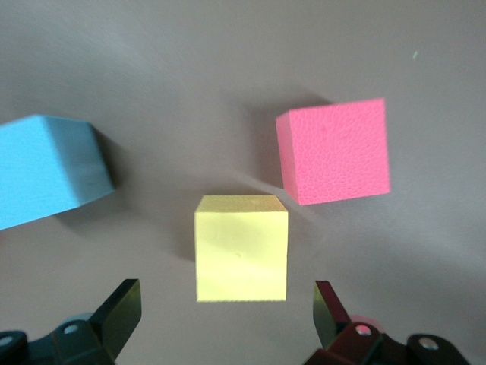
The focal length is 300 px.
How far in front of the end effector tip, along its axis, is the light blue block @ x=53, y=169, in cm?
around 2.3 cm
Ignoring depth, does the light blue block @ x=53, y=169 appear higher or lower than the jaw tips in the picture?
higher
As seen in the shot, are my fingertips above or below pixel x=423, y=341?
above
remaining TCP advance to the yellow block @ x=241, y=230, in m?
around 0.030 m
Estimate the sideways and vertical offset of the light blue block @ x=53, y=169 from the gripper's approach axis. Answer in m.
left 0.109 m, up 0.071 m
